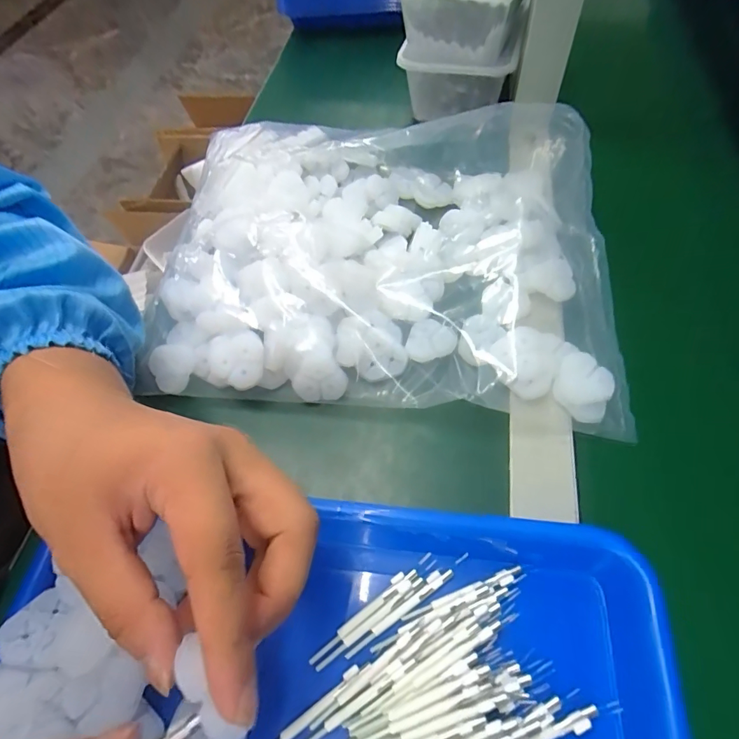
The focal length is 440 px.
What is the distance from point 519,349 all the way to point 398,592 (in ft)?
0.55

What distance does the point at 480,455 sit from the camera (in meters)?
0.29

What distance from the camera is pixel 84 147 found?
1.61 metres

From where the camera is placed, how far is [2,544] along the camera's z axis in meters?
0.27

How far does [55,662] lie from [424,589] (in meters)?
0.19

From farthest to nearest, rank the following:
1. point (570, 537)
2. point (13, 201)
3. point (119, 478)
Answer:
point (13, 201)
point (570, 537)
point (119, 478)

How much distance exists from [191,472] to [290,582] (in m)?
0.06

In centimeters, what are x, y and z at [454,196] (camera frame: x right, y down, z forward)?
(7.6, -15.5, 39.8)

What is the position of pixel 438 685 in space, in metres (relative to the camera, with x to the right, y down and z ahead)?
(0.034, 0.153, 0.210)

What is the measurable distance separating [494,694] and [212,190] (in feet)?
1.36

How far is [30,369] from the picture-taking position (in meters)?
0.21

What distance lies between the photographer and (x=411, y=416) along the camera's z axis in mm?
300

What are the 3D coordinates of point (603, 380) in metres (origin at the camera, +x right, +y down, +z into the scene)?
(0.156, 0.007, 0.293)

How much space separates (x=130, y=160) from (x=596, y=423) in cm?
174.7

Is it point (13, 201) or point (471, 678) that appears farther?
point (13, 201)

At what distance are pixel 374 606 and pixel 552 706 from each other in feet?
0.32

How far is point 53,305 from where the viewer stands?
228 millimetres

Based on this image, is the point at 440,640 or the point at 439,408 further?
the point at 439,408

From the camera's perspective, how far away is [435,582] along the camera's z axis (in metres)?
0.24

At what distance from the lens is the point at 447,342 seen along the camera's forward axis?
326 millimetres

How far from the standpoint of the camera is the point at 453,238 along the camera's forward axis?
0.33 metres

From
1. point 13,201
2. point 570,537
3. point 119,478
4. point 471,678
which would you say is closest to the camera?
point 119,478

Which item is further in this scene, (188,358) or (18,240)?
(188,358)
